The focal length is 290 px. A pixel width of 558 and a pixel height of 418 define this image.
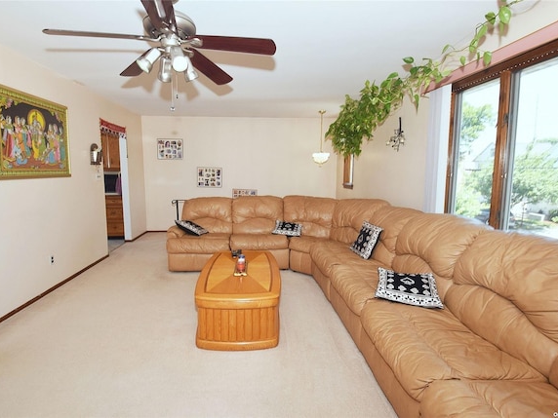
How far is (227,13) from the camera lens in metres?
2.12

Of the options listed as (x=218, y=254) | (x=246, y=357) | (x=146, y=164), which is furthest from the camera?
(x=146, y=164)

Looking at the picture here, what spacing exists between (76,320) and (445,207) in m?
3.80

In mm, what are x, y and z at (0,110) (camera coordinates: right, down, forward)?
(-2485, -878, 2574)

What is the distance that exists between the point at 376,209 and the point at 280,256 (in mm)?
1417

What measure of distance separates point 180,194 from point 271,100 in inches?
114

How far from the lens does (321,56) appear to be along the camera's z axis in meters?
2.90

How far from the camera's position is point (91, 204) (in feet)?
13.5

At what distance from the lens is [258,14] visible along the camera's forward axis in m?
2.13

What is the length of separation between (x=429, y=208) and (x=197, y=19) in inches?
109

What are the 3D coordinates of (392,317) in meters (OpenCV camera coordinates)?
(0.72, 0.69, 1.87)

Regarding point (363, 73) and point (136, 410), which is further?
point (363, 73)

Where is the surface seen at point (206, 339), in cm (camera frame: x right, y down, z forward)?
(-57, 102, 226)

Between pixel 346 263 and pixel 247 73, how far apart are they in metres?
2.39

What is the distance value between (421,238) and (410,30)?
1.70 m

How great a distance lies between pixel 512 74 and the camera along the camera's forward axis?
2.29 m

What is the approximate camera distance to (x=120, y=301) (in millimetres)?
3055

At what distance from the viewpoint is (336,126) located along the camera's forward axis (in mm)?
4811

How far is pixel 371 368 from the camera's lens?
195 centimetres

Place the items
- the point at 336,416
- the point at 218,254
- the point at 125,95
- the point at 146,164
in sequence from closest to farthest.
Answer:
1. the point at 336,416
2. the point at 218,254
3. the point at 125,95
4. the point at 146,164

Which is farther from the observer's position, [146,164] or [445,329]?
[146,164]

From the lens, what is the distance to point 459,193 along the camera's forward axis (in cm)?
299

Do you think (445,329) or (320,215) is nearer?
(445,329)
